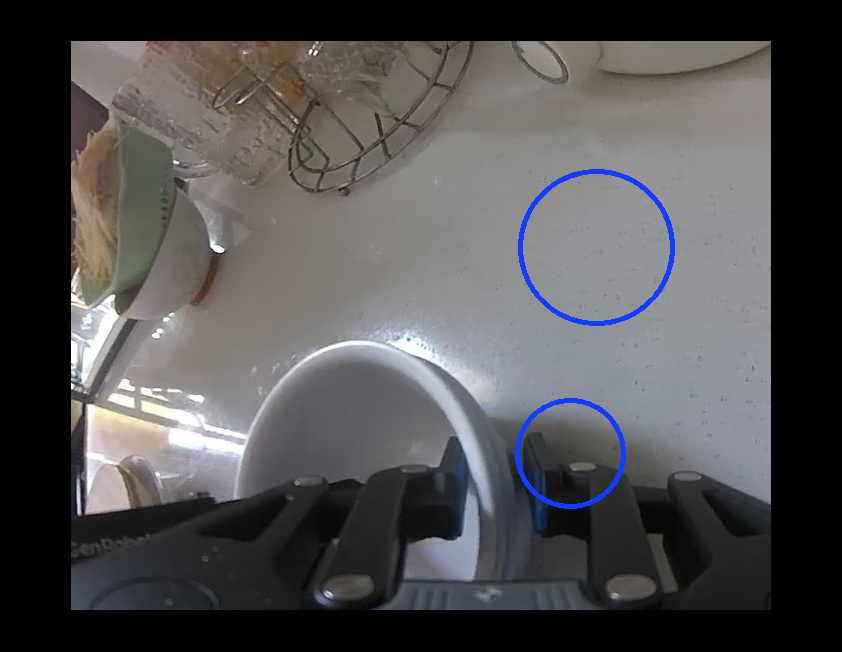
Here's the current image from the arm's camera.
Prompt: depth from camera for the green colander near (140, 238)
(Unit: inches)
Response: approximately 11.9 in

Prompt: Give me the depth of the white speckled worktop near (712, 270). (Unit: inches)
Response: approximately 5.9 in

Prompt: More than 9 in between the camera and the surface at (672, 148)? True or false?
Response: false

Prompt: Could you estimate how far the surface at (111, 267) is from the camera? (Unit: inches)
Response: approximately 13.0 in

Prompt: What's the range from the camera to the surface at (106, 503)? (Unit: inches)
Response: approximately 12.2 in

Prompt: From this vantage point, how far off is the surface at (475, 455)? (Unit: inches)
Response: approximately 4.3 in

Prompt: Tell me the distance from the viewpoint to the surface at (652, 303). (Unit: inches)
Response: approximately 6.4 in

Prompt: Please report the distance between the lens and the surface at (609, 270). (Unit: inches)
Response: approximately 7.0 in

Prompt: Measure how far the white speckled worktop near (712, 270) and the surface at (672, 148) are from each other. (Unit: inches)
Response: approximately 2.4 in

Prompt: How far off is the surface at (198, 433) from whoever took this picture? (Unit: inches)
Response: approximately 13.1 in

